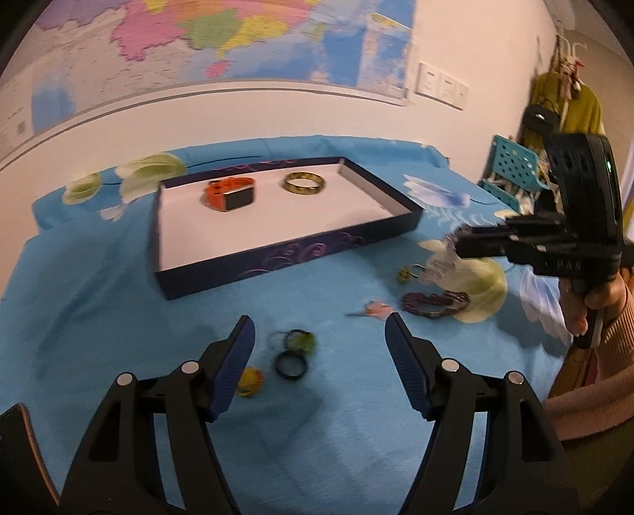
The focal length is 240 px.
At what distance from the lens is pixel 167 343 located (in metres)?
0.142

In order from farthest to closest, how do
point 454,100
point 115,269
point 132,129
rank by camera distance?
point 454,100 → point 132,129 → point 115,269

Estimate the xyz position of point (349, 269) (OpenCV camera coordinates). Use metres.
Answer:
(0.029, 0.013, 0.228)

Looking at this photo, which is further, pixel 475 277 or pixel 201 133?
pixel 201 133

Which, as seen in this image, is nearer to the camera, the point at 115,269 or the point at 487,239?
the point at 487,239

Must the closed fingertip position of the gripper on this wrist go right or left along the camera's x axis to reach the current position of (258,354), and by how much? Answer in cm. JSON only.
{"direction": "left", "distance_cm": 4.0}

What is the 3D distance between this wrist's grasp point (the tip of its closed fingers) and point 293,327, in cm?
4.9

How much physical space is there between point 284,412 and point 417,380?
0.090 meters

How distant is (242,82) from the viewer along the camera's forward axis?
1.018ft

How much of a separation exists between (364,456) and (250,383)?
0.270 ft

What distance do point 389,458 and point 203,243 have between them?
239 mm

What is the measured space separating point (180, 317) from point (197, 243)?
8.9 centimetres

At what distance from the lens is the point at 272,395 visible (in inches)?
5.13

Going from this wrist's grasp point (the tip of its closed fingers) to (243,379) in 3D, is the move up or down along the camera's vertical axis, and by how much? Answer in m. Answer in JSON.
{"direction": "down", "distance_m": 0.040}

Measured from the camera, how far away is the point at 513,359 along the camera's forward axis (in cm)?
15.8

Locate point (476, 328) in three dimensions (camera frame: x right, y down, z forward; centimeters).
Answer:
(14.7, 6.8, 18.6)

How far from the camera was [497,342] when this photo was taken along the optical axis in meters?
0.173

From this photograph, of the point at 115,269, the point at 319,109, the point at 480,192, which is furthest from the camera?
the point at 480,192

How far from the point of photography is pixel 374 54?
14.40 inches

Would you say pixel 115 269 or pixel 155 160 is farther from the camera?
pixel 155 160

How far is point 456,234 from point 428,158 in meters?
0.529

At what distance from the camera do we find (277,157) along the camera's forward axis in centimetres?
40.1

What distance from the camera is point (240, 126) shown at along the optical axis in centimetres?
36.0

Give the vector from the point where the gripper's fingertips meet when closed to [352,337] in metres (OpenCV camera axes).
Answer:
(0.025, 0.026, 0.041)

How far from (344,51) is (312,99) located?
123 millimetres

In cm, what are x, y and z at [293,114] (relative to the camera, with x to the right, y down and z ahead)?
(-4.7, -25.7, 39.1)

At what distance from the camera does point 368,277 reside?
22.2 centimetres
